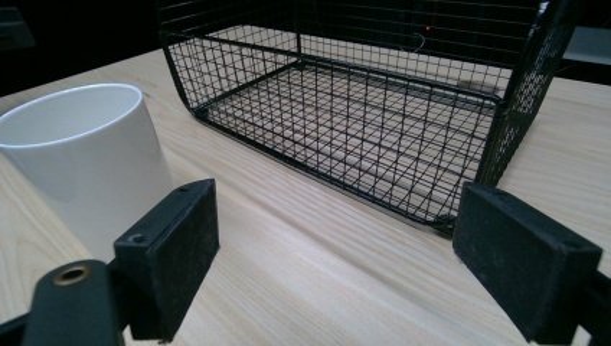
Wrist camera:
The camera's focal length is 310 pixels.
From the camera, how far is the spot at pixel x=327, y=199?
About 25.1 centimetres.

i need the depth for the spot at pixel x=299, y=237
It's about 22.2 centimetres away.

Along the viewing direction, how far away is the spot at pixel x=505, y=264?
7.6 centimetres, roughly.

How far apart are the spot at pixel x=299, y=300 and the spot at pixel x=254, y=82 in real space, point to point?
Somewhere around 33.6 centimetres.

